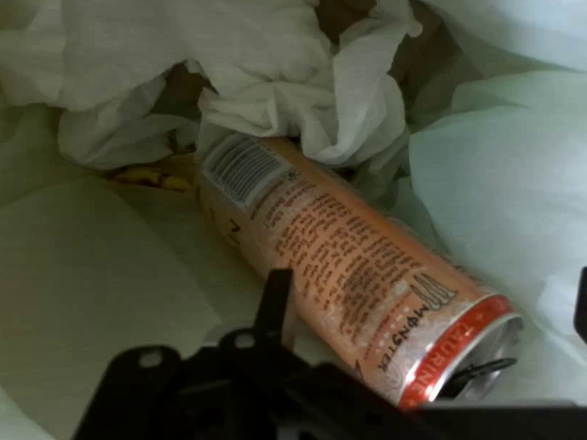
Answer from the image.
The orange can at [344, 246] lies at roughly 18.3 cm from the camera.
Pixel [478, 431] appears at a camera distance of 8.7 cm.
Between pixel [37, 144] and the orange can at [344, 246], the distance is 14.1 cm.
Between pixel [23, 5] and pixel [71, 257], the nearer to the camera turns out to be pixel [23, 5].
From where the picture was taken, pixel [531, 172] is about 18.7 cm away.
